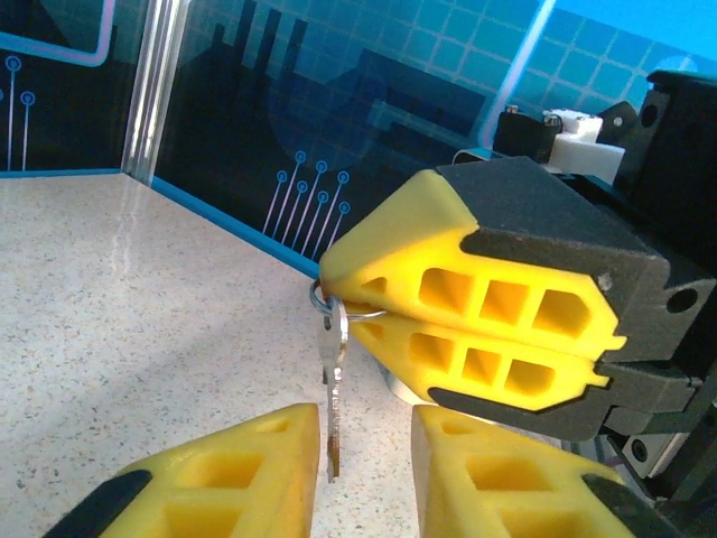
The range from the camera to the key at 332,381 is 9.6 cm.
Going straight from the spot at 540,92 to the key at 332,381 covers 51.7 cm.
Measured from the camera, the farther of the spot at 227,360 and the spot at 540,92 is the spot at 540,92.
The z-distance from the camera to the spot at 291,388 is 38.3 cm.
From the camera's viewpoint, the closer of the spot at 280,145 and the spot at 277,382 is the spot at 277,382.
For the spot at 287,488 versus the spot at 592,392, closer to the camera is the spot at 287,488.
